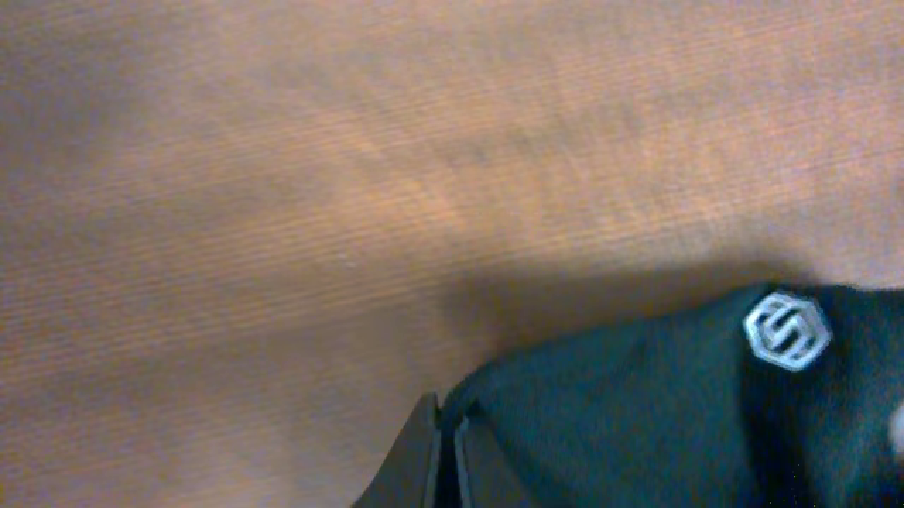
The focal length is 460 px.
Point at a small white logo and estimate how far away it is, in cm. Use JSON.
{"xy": [781, 329], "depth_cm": 11.8}
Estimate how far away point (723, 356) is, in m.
0.122
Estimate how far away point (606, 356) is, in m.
0.124
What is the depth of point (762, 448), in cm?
11.8
